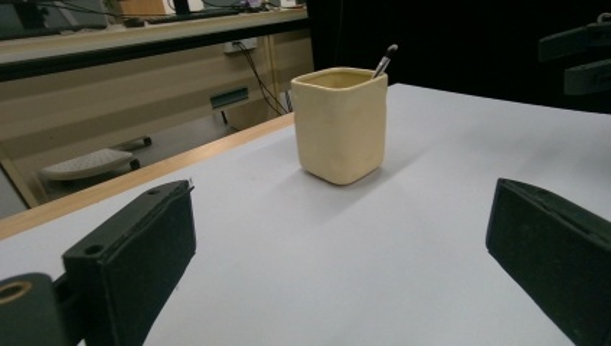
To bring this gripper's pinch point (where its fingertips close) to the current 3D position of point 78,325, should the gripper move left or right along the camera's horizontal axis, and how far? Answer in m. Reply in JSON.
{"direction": "left", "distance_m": 0.051}

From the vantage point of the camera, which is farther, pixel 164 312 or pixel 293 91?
pixel 293 91

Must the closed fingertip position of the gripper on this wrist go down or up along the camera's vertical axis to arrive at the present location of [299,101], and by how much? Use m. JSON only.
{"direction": "up", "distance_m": 0.082}

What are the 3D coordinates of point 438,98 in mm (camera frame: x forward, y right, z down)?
(582, 248, -139)

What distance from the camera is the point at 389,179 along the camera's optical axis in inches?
13.91

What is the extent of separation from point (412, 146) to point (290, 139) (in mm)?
175

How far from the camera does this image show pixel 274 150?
44.2cm

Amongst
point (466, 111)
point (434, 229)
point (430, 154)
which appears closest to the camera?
point (434, 229)

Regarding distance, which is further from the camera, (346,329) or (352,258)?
(352,258)

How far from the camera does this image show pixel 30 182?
1.202 metres

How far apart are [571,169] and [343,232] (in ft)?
0.883

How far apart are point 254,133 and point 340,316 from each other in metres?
0.402

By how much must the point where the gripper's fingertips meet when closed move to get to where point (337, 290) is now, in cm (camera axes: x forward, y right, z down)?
(11.4, 1.4, 7.8)

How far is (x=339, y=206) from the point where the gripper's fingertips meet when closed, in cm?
20.6

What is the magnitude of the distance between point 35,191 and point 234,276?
1457mm

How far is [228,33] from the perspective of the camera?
1.146 metres

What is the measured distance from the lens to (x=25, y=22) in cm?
135.3

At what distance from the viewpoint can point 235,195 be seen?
35.0 cm

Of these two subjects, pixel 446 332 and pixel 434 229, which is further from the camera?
pixel 434 229

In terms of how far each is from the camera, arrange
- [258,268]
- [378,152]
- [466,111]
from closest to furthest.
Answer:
[258,268] → [378,152] → [466,111]

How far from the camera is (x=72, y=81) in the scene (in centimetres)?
113.4

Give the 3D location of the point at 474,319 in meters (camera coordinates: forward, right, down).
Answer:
(0.200, 0.109, 0.094)

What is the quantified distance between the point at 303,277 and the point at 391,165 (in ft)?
0.647

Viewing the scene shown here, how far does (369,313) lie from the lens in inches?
8.26

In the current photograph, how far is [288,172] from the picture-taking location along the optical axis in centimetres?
38.5

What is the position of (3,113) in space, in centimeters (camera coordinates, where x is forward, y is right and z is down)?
(104.4, -101.5, -20.1)

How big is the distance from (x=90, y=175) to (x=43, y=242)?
1602mm
